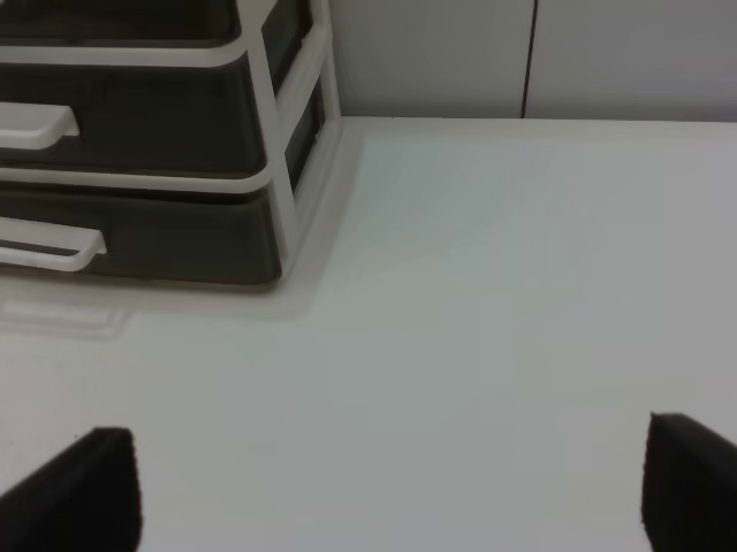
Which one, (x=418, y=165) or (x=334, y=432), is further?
(x=418, y=165)

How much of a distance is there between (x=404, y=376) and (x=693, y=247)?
237 millimetres

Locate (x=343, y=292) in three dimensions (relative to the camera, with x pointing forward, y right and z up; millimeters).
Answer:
(502, -16, -9)

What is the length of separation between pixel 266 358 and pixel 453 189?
0.715 feet

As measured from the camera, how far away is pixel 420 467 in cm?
40.2

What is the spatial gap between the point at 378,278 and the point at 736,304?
9.56 inches

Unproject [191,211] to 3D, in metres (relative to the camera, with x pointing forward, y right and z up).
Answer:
(0.455, -0.114, 0.046)

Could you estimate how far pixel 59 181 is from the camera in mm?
455

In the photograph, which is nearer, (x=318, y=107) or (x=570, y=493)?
(x=570, y=493)

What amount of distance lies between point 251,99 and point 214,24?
48 millimetres

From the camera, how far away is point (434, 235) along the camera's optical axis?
0.537 metres

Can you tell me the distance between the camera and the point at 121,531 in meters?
0.112

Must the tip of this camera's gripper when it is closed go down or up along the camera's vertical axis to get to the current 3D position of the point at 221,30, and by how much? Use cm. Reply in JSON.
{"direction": "up", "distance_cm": 16.6}

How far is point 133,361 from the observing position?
1.551 feet

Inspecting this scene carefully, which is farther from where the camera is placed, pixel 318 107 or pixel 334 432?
pixel 318 107

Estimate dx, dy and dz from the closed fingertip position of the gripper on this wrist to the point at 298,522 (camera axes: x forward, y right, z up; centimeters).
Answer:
(26.6, -4.2, -10.3)

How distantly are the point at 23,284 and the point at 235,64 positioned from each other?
265 millimetres

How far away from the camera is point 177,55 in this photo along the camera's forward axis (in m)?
0.381

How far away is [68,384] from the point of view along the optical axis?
0.464m

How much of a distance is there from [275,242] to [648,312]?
0.258m

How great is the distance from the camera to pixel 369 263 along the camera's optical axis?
20.49 inches

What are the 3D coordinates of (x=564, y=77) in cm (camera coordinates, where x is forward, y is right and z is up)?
(64.1, 18.2, 18.7)

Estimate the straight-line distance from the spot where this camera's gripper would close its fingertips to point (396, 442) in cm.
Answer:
30.3

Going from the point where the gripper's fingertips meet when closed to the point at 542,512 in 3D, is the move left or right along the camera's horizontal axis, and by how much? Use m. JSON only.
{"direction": "right", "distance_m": 0.091}

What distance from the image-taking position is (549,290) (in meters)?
0.489
